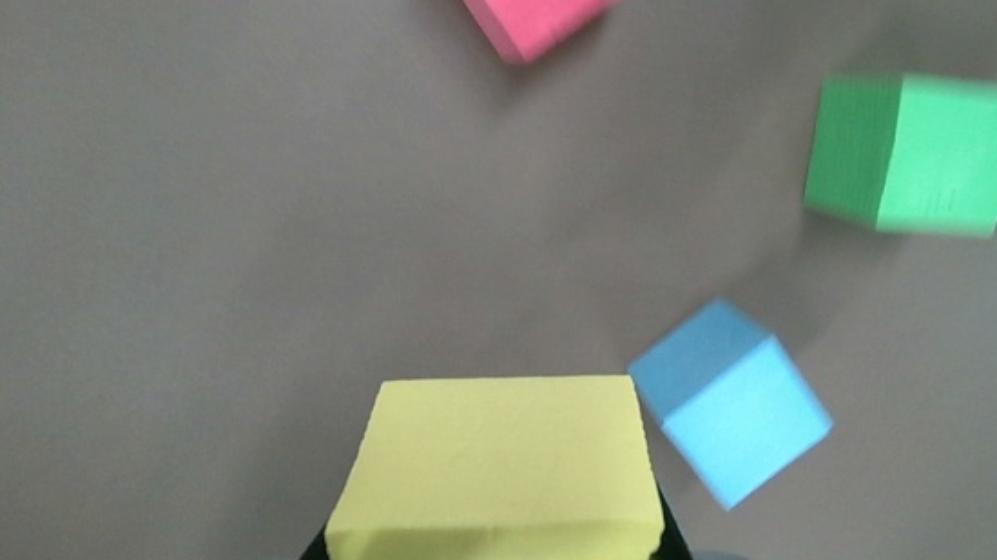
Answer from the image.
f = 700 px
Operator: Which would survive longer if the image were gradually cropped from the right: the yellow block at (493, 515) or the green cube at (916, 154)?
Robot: the yellow block
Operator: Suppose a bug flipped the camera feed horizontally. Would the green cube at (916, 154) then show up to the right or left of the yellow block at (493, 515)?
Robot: left
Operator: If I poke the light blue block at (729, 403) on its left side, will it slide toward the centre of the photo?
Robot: no
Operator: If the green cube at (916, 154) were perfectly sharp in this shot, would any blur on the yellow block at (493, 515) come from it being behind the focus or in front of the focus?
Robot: in front of the focus
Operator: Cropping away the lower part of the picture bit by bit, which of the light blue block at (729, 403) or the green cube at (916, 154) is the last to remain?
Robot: the green cube
